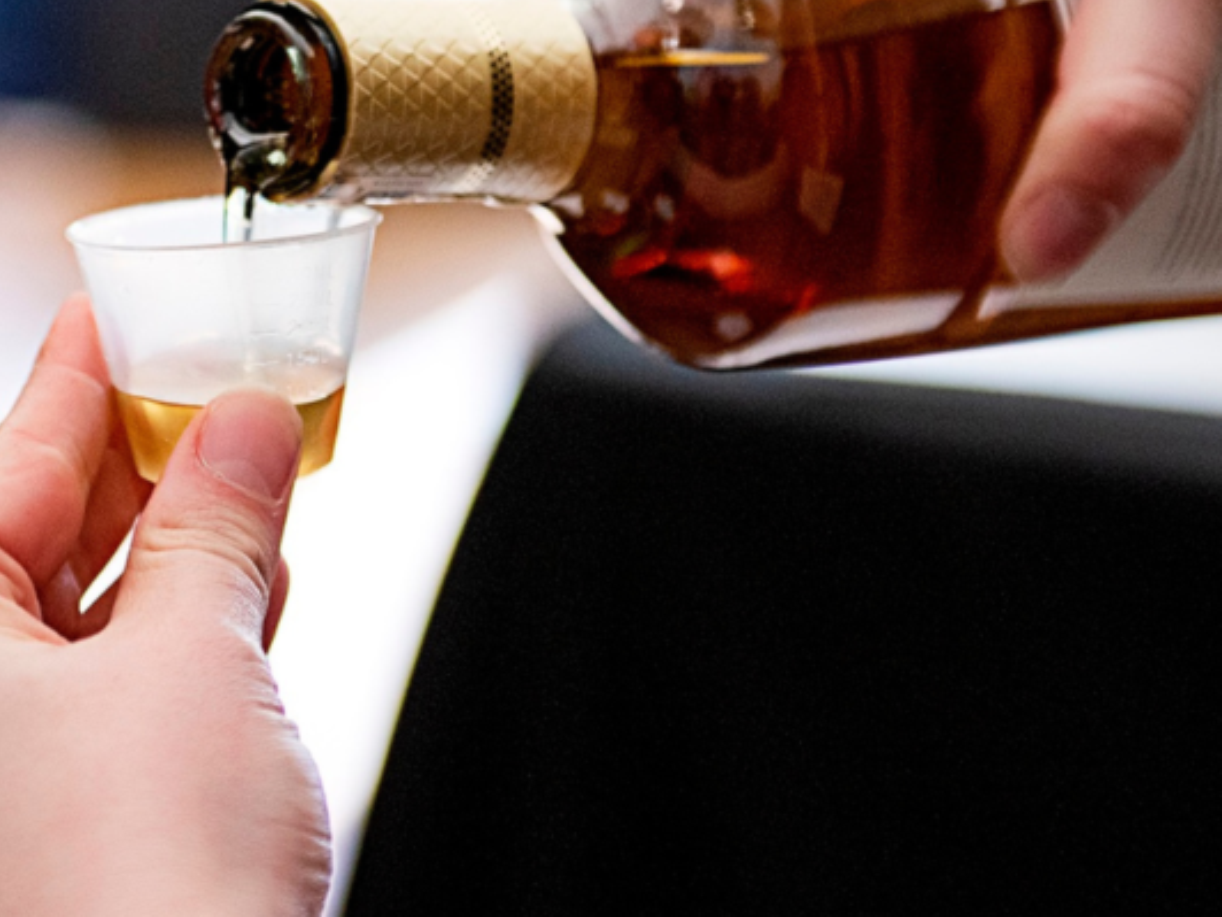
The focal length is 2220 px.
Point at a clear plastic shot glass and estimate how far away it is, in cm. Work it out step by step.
Position in the image: (223, 313)
Edge pixels: (97, 318), (359, 306)
Apparent span = √((359 − 97)² + (318 − 306)²) = 262 px
Physical span ≈ 3.6 cm
Distance = focal length × physical span / apparent span = 2220 × 3.6 / 262 = 30.5 cm
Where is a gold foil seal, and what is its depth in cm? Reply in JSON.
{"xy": [460, 90], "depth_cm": 29.3}
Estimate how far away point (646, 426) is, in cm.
38.8
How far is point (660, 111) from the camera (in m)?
0.323
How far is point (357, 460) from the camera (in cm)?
41.9
